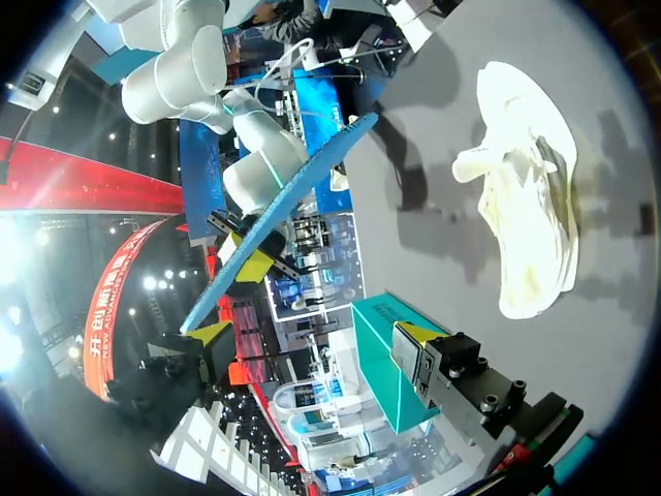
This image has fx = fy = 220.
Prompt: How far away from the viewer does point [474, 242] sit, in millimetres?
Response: 312 millimetres

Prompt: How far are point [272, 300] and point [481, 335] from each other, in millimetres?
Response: 6477 millimetres

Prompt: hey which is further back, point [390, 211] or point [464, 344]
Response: Point [390, 211]

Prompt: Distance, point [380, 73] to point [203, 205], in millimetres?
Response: 2337 millimetres

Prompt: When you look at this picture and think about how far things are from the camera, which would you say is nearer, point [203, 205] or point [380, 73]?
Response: Point [380, 73]

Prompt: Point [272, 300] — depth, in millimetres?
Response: 6347 millimetres

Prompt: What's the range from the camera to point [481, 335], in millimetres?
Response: 304 millimetres

